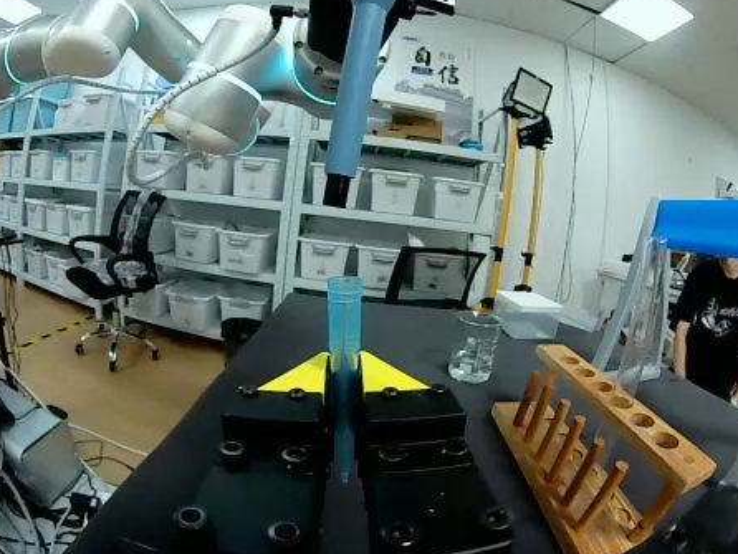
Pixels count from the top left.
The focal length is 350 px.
From this vantage point, how far off is the surface at [191, 232]? A rough figure will do.
In camera coordinates, the surface at [191, 232] has a depth of 6 feet.
Need to know the nearer one: the test tube at [343, 323] or the surface at [536, 111].
Of the test tube at [343, 323] and the surface at [536, 111], the lower depth value goes to the test tube at [343, 323].
Guess how far the surface at [148, 195] is from the lens. A rough figure will do.
In this image, the depth of the surface at [148, 195] is roughly 5 feet.
Who is nearer to the camera, the surface at [326, 71] or the surface at [240, 290]?
Of the surface at [326, 71] and the surface at [240, 290], nearest the camera position is the surface at [326, 71].
Depth to the surface at [116, 229], please. A rough figure will do.
In this image, the depth of the surface at [116, 229] is roughly 6 feet.
